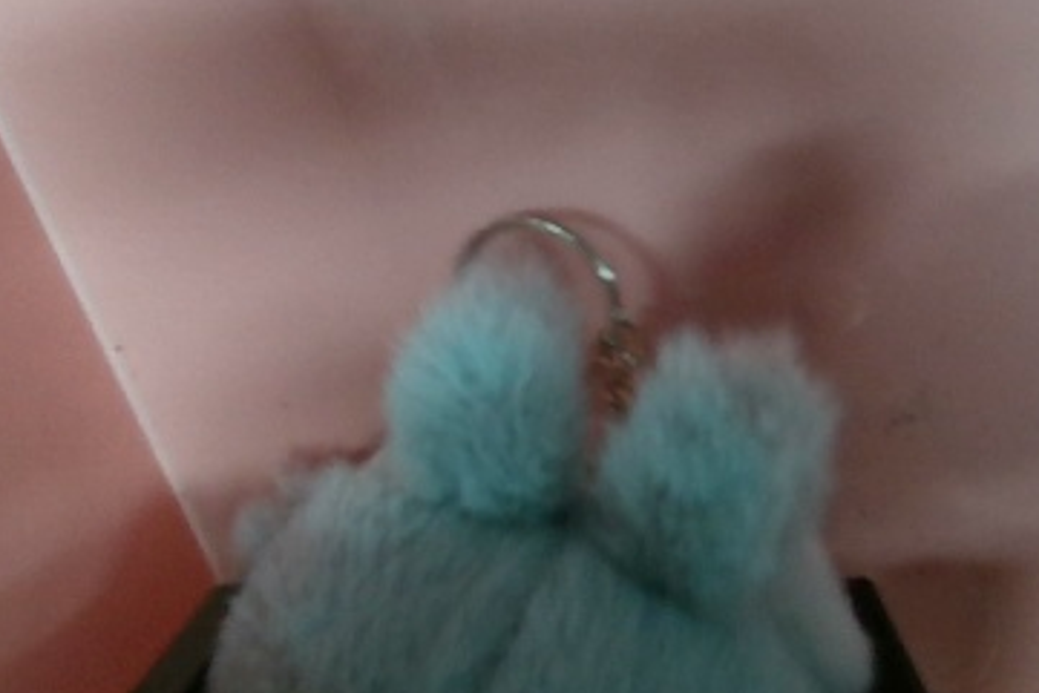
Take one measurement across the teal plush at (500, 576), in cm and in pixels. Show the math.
True span ≈ 6.8 cm
Opposite edges: (240, 576), (836, 576)
Apparent span = 836 − 240 = 596 px
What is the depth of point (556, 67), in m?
0.144
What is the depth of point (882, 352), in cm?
15.0
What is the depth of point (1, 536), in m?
0.154
